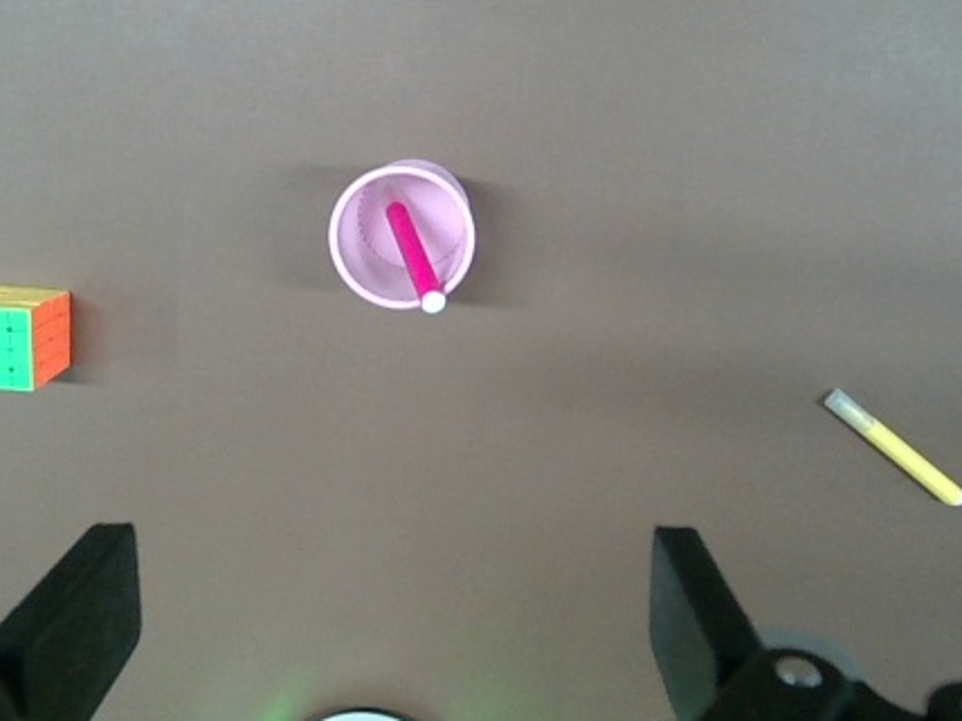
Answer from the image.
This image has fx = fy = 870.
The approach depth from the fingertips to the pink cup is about 0.445 m.
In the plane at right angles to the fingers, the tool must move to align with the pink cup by 0.048 m to the left and 0.021 m up.
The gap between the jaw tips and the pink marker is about 0.378 m.
